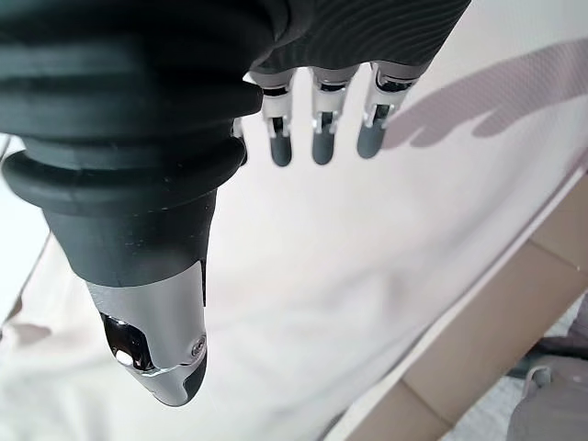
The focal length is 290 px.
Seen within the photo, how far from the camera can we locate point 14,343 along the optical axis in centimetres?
35.2

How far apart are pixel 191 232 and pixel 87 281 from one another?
25 millimetres

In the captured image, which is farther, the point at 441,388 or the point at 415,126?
the point at 441,388

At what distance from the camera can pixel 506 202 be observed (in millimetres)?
274

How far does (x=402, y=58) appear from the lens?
99 mm

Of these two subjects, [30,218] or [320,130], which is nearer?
[320,130]

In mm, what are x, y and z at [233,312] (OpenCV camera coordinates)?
(-47, 77, 287)

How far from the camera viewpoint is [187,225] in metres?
0.063

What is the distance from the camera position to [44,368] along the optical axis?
315 mm

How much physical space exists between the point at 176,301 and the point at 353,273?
0.223 meters

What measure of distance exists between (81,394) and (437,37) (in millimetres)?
410

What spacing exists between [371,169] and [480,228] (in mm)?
122

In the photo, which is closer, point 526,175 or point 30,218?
point 526,175

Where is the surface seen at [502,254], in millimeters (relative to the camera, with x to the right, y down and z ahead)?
(233, 21, 307)

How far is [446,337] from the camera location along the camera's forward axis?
1.227 feet

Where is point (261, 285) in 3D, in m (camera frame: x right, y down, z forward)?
(-0.019, 0.049, 0.283)

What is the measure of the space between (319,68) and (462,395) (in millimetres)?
445

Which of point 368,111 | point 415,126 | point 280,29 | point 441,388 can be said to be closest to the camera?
point 280,29

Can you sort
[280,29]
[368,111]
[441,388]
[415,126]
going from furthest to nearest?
[441,388]
[415,126]
[368,111]
[280,29]

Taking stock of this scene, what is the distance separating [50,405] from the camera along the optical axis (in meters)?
0.337

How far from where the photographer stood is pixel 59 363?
30.4 cm

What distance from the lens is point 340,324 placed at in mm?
283

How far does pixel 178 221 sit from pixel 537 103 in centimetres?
32.8
